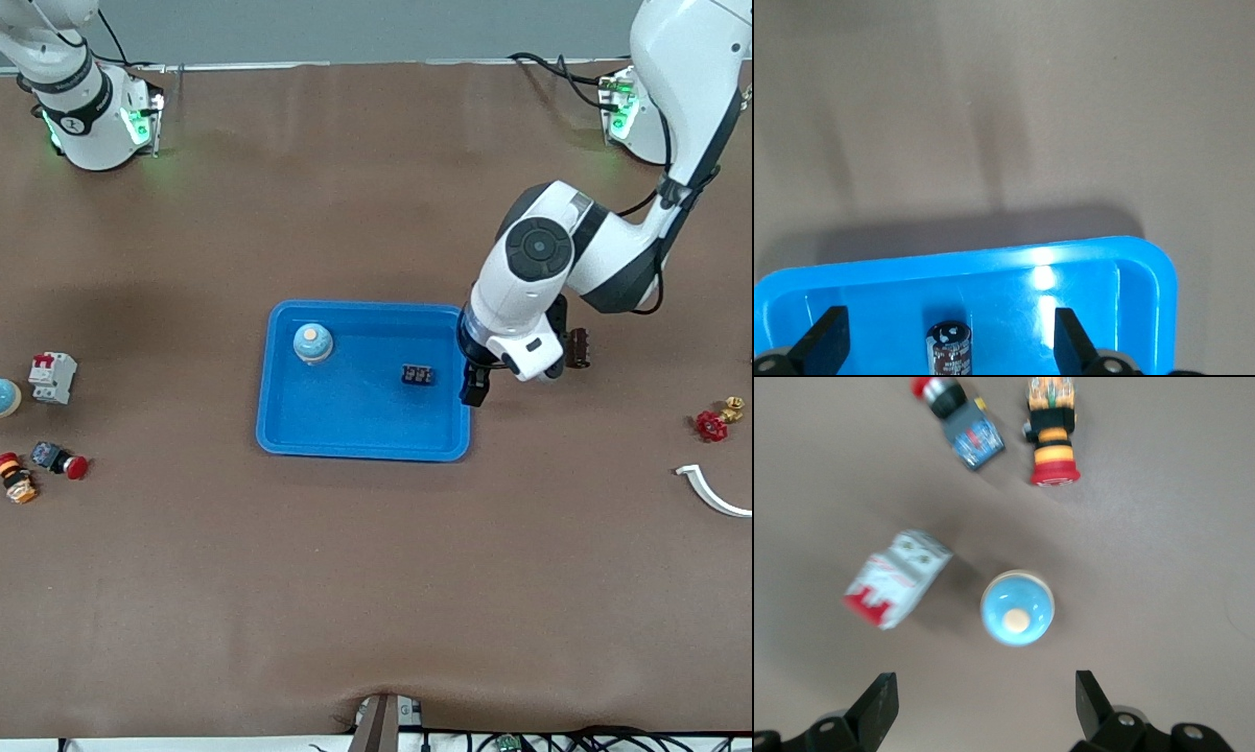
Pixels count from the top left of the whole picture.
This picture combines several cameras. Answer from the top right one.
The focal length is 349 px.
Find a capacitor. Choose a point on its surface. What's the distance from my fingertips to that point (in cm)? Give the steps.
Where the fingertips would meet: at (950, 327), depth ~ 16.4 cm
Capacitor: at (953, 358), depth ~ 21.7 cm
Ahead = object depth - fingertip depth = 21.7 - 16.4 = 5.3 cm
Right of the fingertips ~ -0.2 cm
Down from the fingertips ~ 4.0 cm
Distance = sqrt(ahead**2 + right**2 + down**2) = sqrt(5.3**2 + (-0.2)**2 + 4.0**2) = 6.6 cm
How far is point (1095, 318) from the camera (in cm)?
24.4
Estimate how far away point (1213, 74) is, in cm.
20.9
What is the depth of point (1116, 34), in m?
0.202
